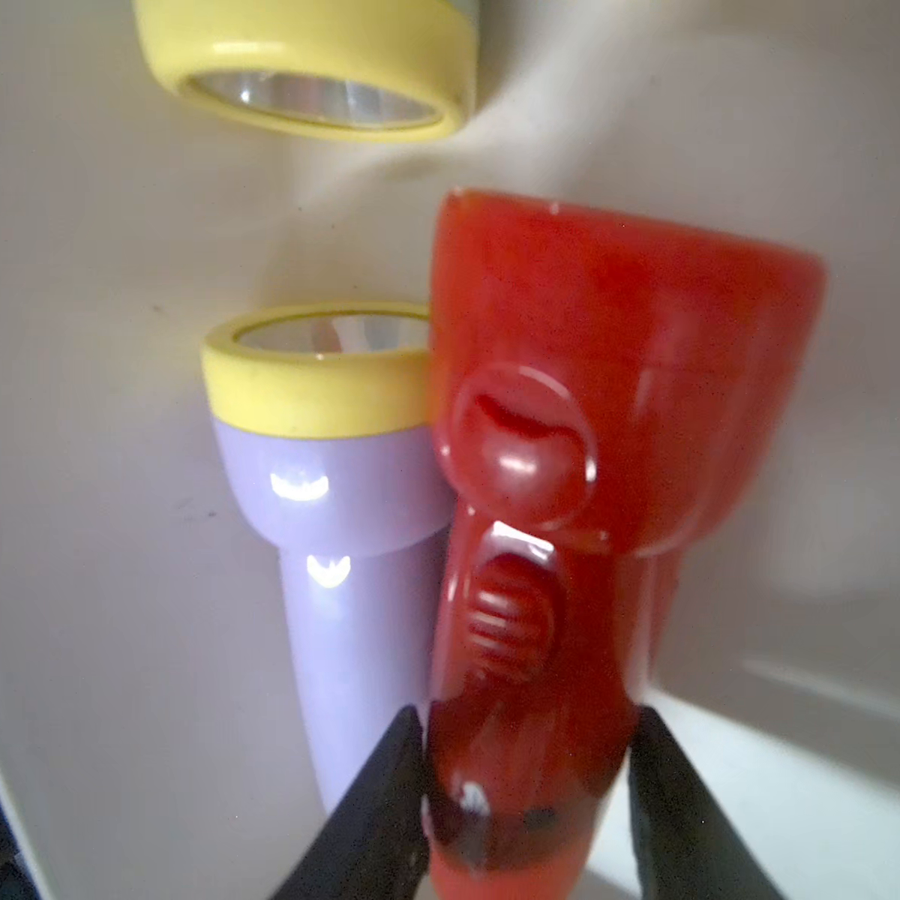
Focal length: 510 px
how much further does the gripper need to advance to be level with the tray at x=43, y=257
About 0.011 metres.
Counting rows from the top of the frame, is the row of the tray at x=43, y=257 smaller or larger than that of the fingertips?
Smaller.
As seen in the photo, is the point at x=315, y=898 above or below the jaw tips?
Below.
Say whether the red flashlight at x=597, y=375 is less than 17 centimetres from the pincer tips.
Yes.
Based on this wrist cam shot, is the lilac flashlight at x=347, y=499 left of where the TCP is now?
Yes.
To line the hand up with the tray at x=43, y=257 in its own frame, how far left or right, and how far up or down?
Left 0.068 metres, then up 0.078 metres.
